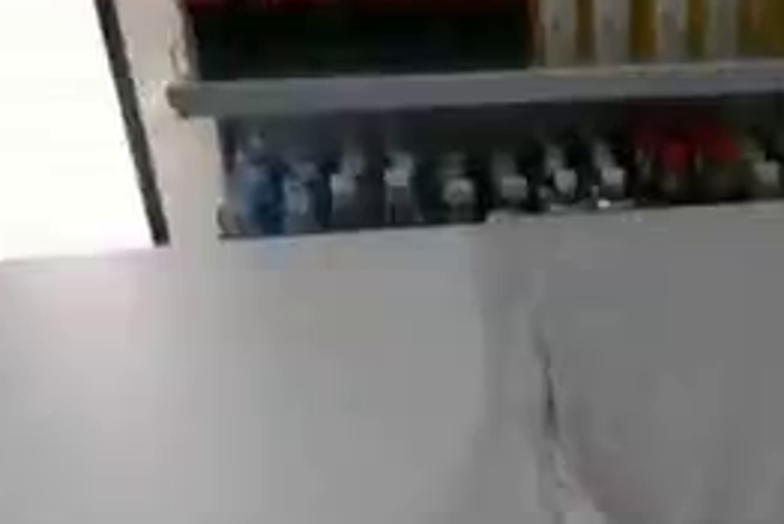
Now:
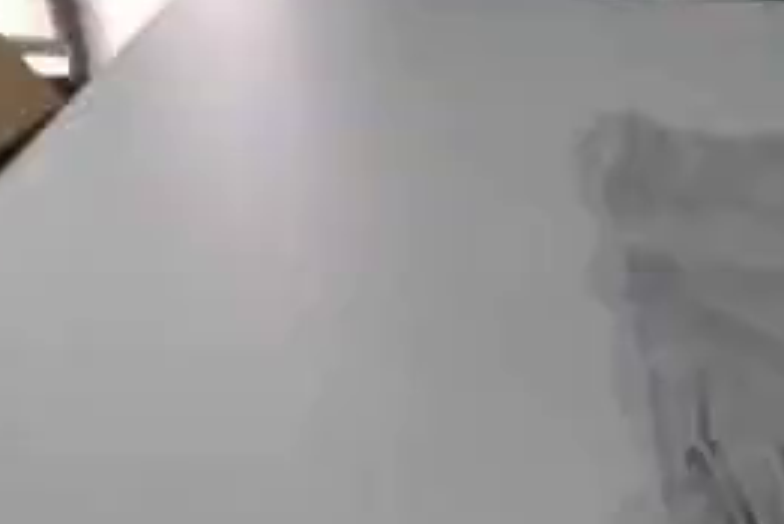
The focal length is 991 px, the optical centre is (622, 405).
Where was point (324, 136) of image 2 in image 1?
[114, 453]
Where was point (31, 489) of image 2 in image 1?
out of view
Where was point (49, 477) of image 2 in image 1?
out of view
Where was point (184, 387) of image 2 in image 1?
out of view
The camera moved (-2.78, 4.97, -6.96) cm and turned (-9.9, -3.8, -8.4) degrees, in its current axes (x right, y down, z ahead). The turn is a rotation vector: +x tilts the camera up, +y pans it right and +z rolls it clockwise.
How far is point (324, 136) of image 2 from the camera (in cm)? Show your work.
Same point in image 1: (114, 453)
Lens distortion: small
Corrected for the turn = (114, 453) rotated by (9.9, 3.8, 8.4) degrees = (199, 214)
Shift in x = 199 - 324 = -125 px
Pixels from centre = 199 - 622 = -423 px
Depth = (focal length × move right - pixels from centre × move ahead) / shift = (991 × (-2.78) - (-423) × (-6.96)) / (-125) = (-2754.98 - 2944.08) / (-125) = -5699.06 / (-125) = 45.6 cm
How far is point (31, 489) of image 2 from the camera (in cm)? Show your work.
Same point in image 1: out of view, so can't triangulate
Estimated depth ≈ 27.6 cm
